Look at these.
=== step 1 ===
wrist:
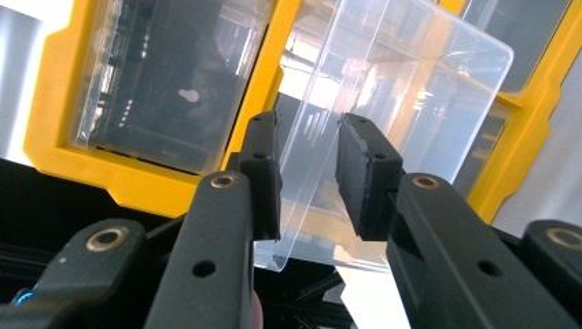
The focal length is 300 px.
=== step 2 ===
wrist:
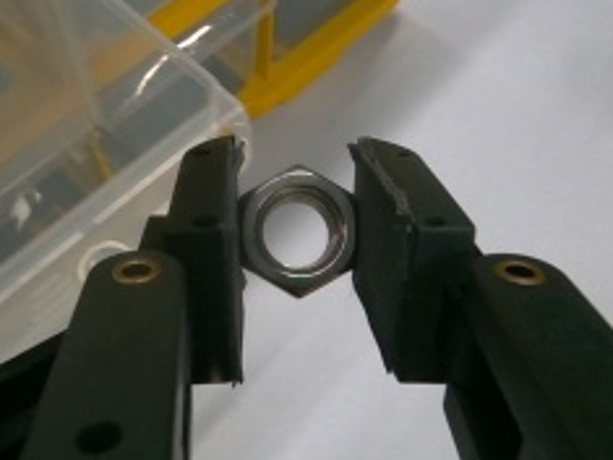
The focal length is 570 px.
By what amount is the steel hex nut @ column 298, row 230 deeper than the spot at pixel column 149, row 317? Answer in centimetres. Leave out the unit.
26.7

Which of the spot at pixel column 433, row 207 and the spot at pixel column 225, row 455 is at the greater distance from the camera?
spot at pixel column 225, row 455

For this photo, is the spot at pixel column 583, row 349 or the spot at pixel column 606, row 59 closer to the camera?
spot at pixel column 583, row 349

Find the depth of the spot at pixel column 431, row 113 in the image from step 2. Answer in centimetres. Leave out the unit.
38.7

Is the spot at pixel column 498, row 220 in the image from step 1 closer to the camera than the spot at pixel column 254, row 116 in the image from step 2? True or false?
True.

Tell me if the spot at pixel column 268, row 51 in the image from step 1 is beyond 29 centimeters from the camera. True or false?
False.

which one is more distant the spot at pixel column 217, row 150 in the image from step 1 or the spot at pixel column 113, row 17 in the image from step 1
spot at pixel column 217, row 150 in the image from step 1

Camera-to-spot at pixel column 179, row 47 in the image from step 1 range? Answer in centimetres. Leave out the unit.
16.8

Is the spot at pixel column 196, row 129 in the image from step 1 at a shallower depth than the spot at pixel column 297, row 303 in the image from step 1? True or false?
True.

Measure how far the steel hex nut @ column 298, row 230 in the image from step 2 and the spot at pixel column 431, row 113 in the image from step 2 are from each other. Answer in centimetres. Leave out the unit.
12.8

